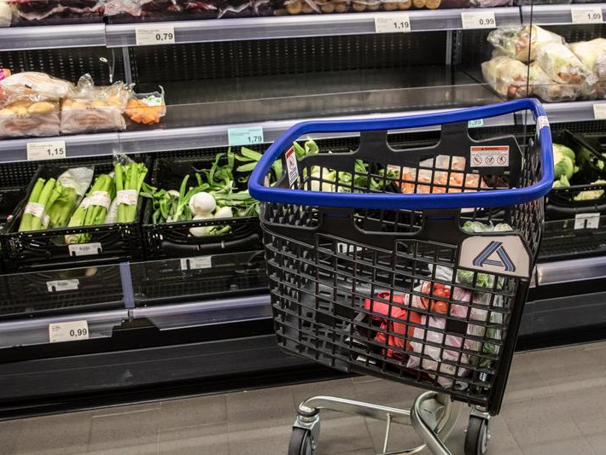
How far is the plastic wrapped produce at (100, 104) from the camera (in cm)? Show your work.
Edges: (61, 104), (127, 104)
Real size ~ 21.9 cm
Size in pixels = 127 - 61 = 66 px
Focal length ~ 770 px
Depth = focal length * real size / size in pixels = 770 * 21.9 / 66 = 255.5 cm
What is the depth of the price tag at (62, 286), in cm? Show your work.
Edges: (46, 286), (79, 284)
Real size ~ 10.6 cm
Size in pixels = sqrt((79 - 46)**2 + (286 - 284)**2) = 33 px
Depth = focal length * real size / size in pixels = 770 * 10.6 / 33 = 247.3 cm
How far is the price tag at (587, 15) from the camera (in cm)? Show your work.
Edges: (571, 15), (603, 14)
Real size ~ 11.8 cm
Size in pixels = sqrt((603 - 571)**2 + (15 - 14)**2) = 32 px
Depth = focal length * real size / size in pixels = 770 * 11.8 / 32 = 283.9 cm
